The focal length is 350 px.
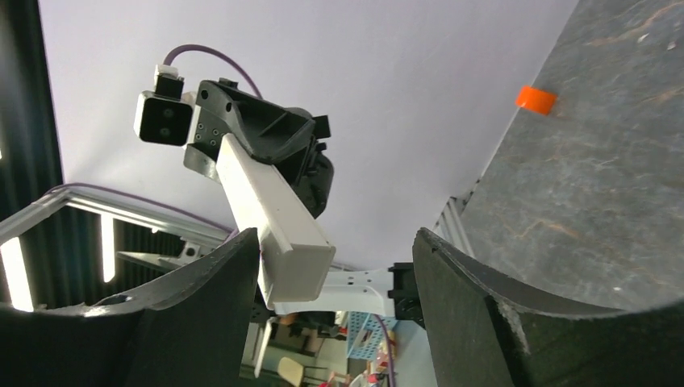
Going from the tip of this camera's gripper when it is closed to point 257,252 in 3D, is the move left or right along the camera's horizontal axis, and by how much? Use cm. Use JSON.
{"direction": "left", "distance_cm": 3.2}

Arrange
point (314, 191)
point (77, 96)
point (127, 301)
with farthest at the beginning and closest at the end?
point (77, 96), point (314, 191), point (127, 301)

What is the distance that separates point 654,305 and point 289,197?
1.109ft

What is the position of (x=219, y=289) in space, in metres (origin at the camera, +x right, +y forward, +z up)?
(-0.034, 0.098, -0.027)

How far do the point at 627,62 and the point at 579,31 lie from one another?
14.0 cm

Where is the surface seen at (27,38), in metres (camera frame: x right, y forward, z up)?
(-1.612, 1.784, 0.805)

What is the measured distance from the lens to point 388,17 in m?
0.642

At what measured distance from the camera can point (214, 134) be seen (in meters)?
0.291

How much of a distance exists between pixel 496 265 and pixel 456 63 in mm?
387

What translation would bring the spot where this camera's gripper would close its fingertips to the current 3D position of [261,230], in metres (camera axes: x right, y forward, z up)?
(-0.033, 0.003, 0.001)

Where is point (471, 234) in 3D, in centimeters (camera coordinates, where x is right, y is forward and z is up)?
(25.1, 66.5, -7.6)

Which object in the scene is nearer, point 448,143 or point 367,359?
point 448,143

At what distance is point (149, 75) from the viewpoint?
722mm

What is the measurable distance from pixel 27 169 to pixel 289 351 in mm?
2781

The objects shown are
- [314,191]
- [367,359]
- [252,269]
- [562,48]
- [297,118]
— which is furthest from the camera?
[367,359]

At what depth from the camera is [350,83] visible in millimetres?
706

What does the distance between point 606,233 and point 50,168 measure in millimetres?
2719

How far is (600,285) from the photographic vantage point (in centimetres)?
35.9

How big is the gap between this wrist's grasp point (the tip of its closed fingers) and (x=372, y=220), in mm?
722

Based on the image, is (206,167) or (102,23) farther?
(102,23)

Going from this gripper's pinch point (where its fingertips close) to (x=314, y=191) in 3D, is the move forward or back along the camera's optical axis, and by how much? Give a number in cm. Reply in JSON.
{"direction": "forward", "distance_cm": 25.2}

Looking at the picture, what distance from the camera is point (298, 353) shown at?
3.684m

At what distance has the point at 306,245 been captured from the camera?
5.31 inches

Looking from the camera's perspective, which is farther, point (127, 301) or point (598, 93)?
point (598, 93)

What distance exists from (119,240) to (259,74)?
303.9 centimetres

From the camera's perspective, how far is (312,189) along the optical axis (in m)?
0.400

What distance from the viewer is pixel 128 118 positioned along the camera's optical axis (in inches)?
30.42
